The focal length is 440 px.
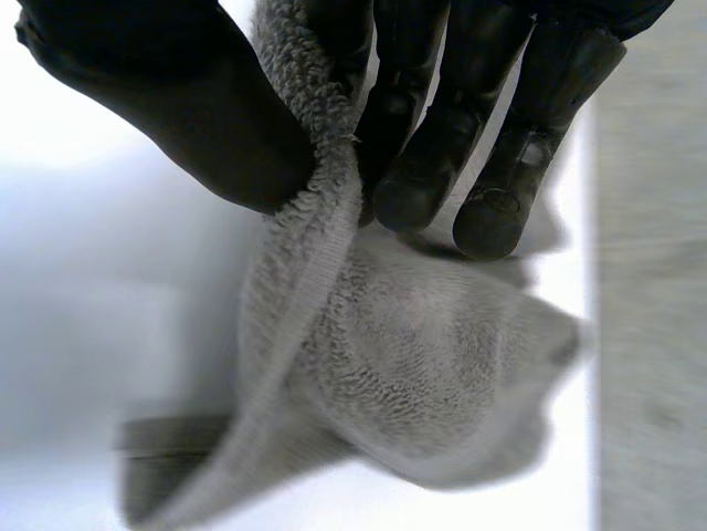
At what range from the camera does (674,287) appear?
1.669ft

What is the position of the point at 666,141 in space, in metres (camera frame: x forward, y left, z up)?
(0.554, -0.408, 0.155)

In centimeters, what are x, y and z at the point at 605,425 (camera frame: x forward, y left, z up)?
(52.4, -31.2, -19.9)

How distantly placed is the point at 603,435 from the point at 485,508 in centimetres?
23.3

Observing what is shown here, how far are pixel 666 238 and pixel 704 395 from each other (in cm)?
18.4

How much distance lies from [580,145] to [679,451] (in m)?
0.40

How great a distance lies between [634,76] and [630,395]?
434 millimetres

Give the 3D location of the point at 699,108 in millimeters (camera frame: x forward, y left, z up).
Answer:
(535, -435, 190)

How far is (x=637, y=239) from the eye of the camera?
1.808ft

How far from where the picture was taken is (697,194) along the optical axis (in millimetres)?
514

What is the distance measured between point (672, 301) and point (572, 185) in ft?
0.61

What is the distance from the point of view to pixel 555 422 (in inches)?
18.84

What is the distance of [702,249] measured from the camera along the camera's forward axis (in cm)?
49.8

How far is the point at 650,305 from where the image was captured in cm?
52.2

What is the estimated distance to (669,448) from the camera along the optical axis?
47.3 centimetres

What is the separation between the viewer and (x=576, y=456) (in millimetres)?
500

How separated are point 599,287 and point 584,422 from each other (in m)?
0.17

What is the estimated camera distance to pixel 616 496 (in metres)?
0.50
